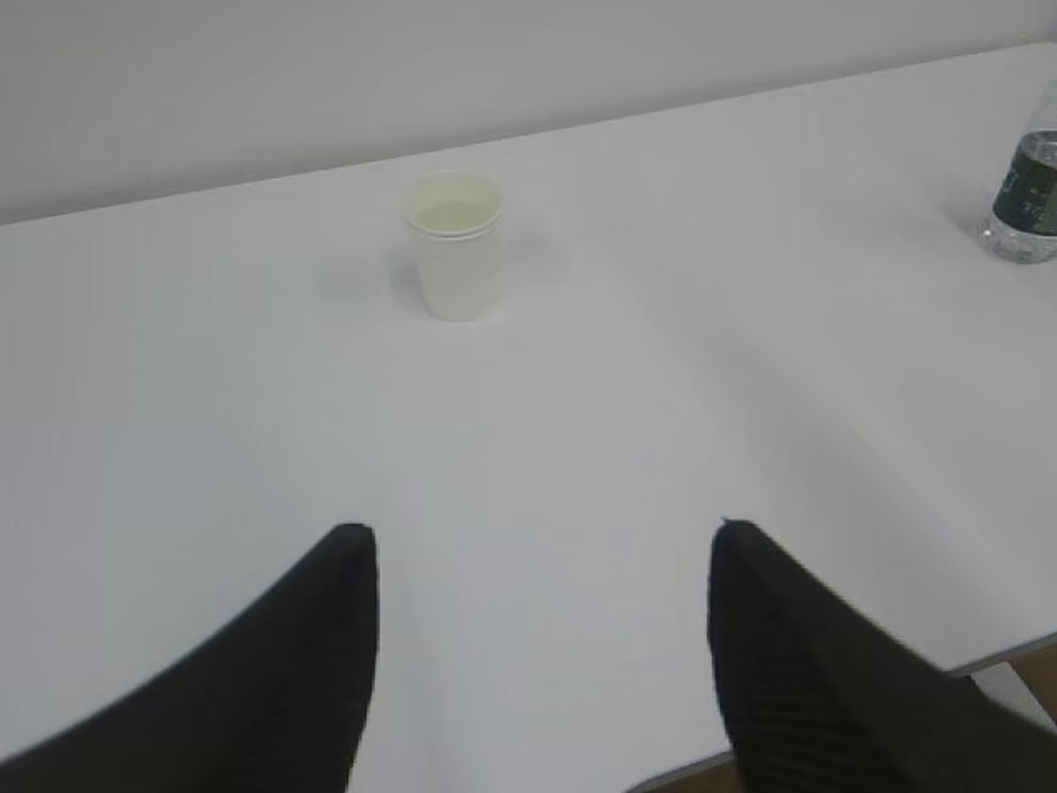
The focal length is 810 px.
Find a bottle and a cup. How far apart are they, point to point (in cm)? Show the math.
Bottle: at (1018, 235), depth ≈ 60.3 cm
Cup: at (453, 207), depth ≈ 55.9 cm
Gap in the image plane ≈ 41.2 cm
Depth gap = 60.3 − 55.9 = 4.4 cm
Straight-line distance = √(gap in the image plane² + depth gap²) = √(41.2² + 4.4²) = 41.4 cm
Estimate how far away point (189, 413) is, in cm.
52.2
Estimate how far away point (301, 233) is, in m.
0.659
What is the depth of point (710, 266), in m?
0.620
